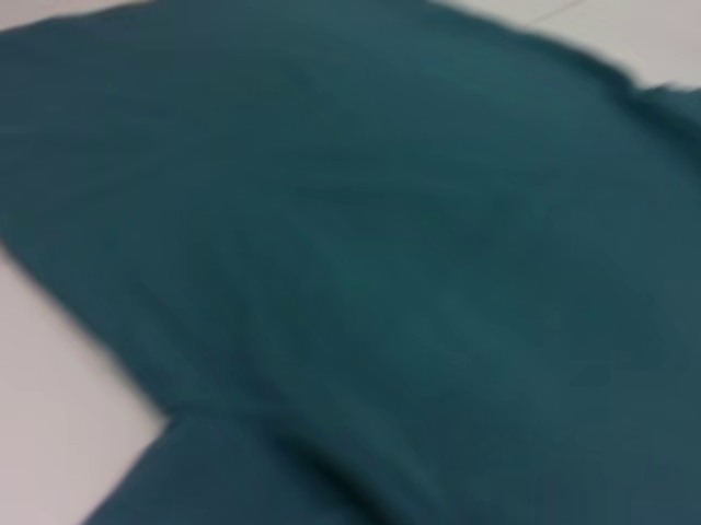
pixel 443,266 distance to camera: 41 cm.
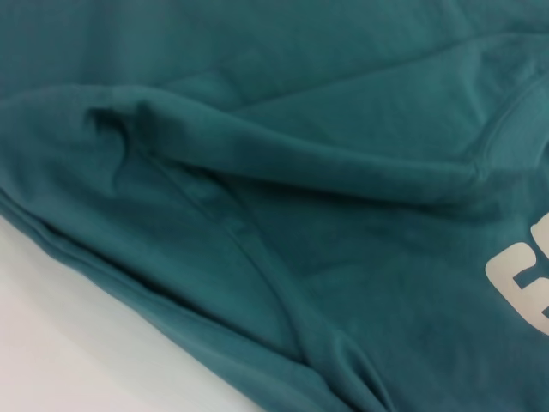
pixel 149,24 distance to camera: 26 cm.
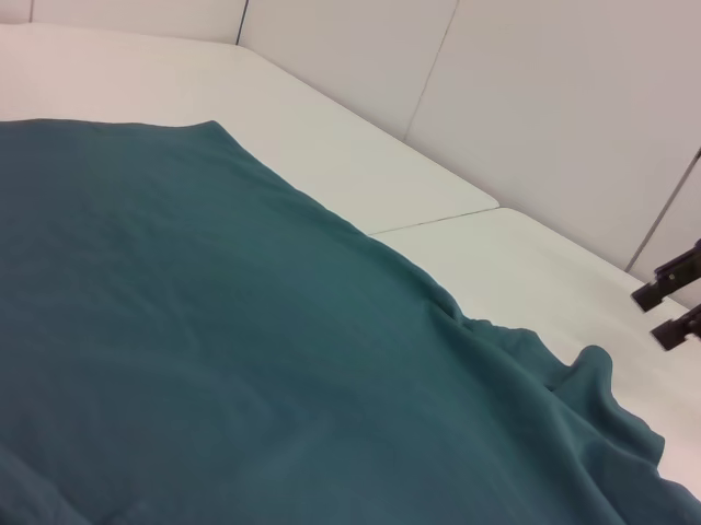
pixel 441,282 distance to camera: 65 cm.
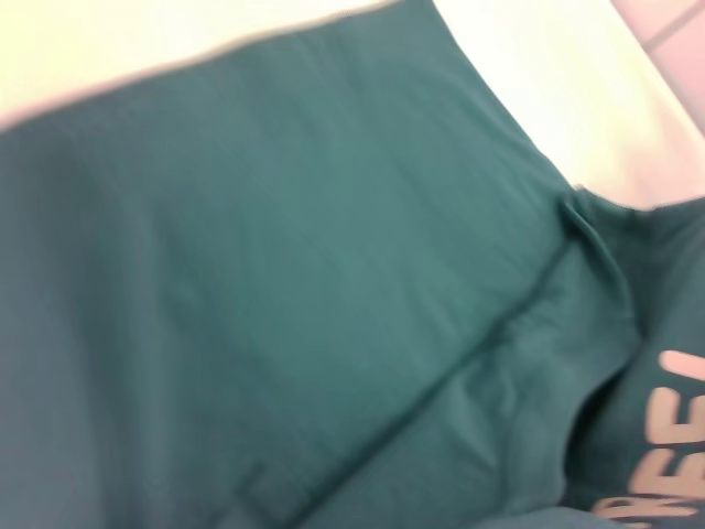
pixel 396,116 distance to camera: 47 cm.
